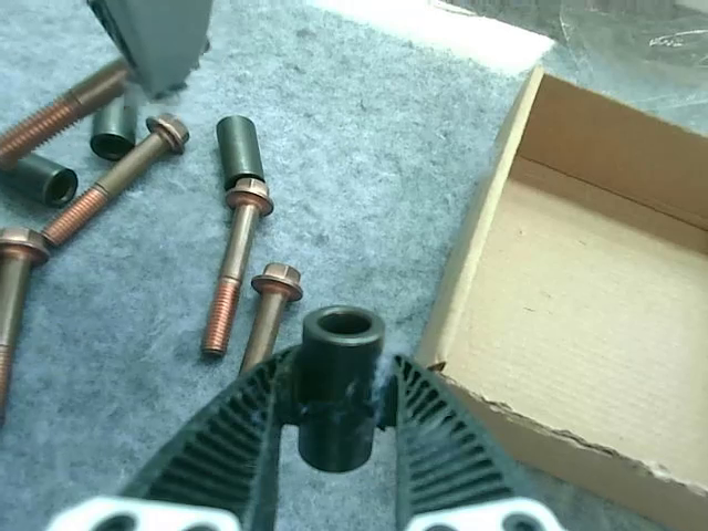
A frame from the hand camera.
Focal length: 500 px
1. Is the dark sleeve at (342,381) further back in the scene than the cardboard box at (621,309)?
No.
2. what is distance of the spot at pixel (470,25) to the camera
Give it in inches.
Roughly 12.5 inches from the viewpoint.
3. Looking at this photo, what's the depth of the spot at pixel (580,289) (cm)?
Around 22.6 centimeters.
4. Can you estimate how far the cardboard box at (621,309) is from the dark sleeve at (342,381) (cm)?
Somewhere around 16.8 centimeters.
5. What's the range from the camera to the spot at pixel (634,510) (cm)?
It's roughly 17.9 centimeters from the lens.
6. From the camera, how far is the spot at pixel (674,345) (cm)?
21.9 centimeters from the camera.
